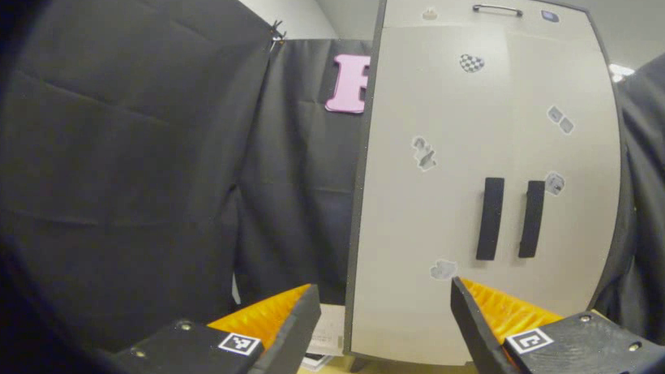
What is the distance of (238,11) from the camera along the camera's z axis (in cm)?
91.2

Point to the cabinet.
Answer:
[482, 184]

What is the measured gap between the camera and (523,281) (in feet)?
1.116

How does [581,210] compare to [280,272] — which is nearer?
[581,210]

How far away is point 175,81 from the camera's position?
74.0 centimetres

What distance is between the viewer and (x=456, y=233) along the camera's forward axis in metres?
0.392

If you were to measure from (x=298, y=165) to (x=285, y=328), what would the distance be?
3.184 ft

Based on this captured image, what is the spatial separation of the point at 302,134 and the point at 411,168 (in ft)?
2.365

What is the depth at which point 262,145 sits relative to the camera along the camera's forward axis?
1082mm

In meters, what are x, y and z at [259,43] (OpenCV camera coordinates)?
(-0.404, -0.796, 1.091)

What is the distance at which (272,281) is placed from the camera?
102.1 cm

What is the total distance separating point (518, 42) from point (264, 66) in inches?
44.46

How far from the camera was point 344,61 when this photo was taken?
1055mm

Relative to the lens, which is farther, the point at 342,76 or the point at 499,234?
the point at 342,76

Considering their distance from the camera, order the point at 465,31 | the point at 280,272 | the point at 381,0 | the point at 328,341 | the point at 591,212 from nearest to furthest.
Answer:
1. the point at 591,212
2. the point at 465,31
3. the point at 381,0
4. the point at 328,341
5. the point at 280,272

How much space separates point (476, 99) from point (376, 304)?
469 mm

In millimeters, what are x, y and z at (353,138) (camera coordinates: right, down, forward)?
(84, -221, 1018)

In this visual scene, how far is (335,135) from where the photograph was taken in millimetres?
1035
